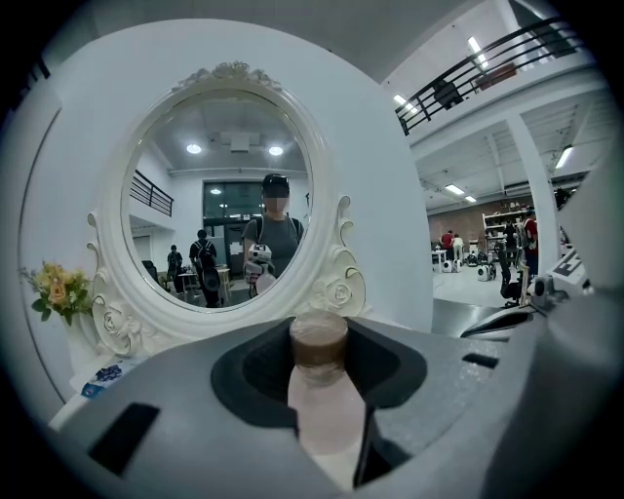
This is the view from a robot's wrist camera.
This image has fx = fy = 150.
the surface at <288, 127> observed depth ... 323 mm
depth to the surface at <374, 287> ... 410 mm
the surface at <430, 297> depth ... 561 mm
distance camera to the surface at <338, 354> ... 78 mm
